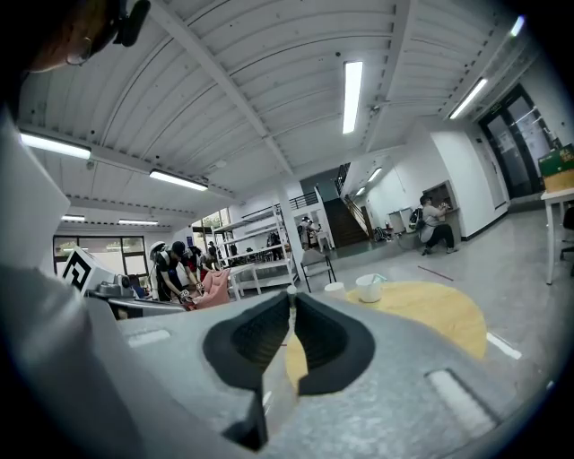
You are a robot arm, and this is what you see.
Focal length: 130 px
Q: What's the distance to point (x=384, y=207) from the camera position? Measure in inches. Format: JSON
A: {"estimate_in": 187.6}
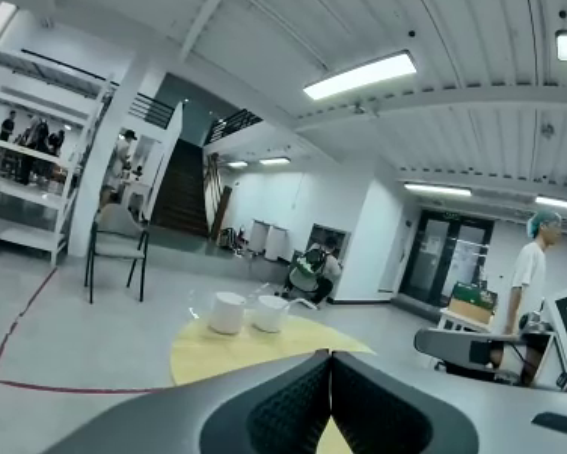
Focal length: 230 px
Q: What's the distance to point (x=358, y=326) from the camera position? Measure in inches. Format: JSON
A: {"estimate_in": 123.7}
